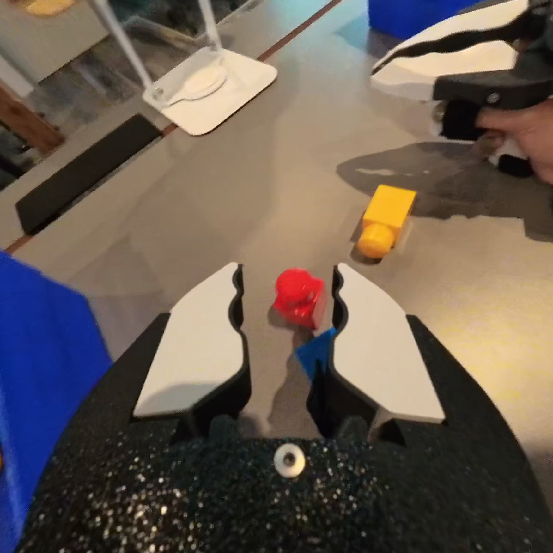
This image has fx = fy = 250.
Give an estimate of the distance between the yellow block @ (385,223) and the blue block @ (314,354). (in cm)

~12.0 cm

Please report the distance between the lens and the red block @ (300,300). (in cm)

~17.5 cm

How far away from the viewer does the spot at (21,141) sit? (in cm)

~219.0 cm

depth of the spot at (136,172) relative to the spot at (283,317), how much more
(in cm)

~15.9 cm

